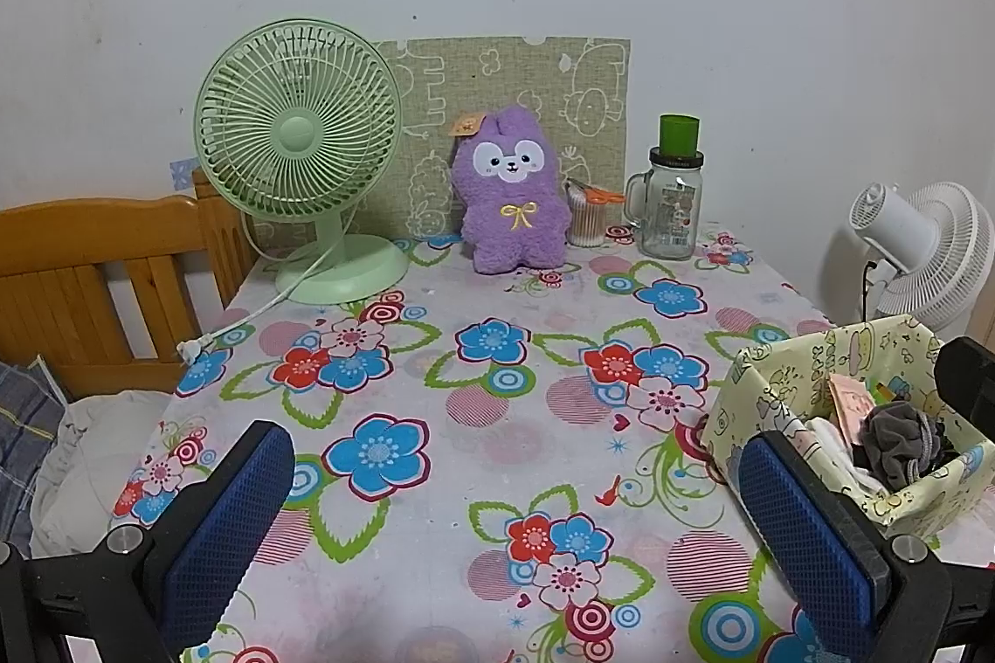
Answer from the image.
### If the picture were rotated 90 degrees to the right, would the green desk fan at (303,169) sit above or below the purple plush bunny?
above

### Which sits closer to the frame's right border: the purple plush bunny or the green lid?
the green lid

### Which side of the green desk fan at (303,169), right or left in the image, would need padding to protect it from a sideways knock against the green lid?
right

